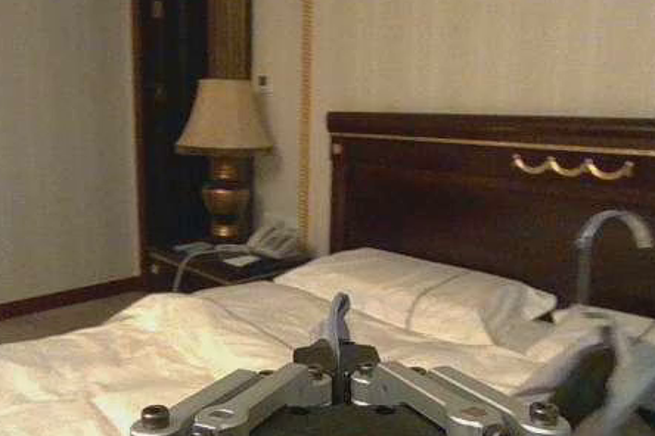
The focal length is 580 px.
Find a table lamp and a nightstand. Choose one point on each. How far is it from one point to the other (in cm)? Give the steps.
Table lamp: pixel (223, 124), depth ≈ 249.6 cm
Nightstand: pixel (224, 270), depth ≈ 226.8 cm
Difference across the image ≈ 60.8 cm
Depth difference = 249.6 − 226.8 = 22.8 cm
Total distance = √(difference across the image² + depth difference²) = √(60.8² + 22.8²) = 64.9 cm
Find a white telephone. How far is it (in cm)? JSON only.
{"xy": [275, 240], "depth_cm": 247.2}
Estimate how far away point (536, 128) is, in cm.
177.4
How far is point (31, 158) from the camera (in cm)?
333.3
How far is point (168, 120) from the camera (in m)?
3.703
